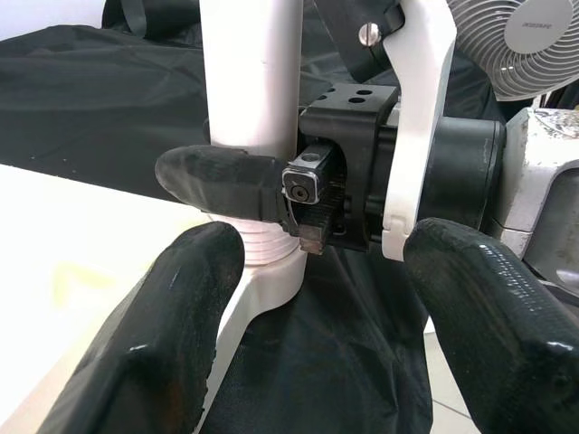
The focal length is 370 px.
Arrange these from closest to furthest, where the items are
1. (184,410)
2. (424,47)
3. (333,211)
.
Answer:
(184,410) → (424,47) → (333,211)

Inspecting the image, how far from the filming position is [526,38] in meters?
0.42

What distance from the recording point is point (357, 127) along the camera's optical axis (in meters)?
0.12

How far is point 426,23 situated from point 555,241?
6.7cm

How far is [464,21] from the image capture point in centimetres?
44.3

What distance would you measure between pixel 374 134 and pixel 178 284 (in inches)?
2.93

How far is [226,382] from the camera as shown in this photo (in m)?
0.15

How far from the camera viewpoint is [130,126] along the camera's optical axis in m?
0.31

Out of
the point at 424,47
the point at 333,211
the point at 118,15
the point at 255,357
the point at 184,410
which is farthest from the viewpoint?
the point at 118,15

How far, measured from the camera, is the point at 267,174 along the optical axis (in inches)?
4.82

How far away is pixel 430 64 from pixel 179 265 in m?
0.08

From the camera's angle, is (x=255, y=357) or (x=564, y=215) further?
(x=255, y=357)

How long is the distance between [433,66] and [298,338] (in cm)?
12.7

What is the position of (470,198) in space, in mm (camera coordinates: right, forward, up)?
(54, 111, 5)

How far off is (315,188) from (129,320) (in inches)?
2.55

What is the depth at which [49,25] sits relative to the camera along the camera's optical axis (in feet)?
1.68

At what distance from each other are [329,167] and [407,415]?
0.10 m

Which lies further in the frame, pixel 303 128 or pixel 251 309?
pixel 251 309

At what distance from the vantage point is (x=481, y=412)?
66 mm

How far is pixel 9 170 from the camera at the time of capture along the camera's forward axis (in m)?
0.22

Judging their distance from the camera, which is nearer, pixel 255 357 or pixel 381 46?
pixel 381 46

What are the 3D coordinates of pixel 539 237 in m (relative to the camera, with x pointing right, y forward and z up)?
(0.069, 0.103, -0.006)

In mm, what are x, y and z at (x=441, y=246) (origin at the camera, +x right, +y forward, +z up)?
(32, 80, -7)
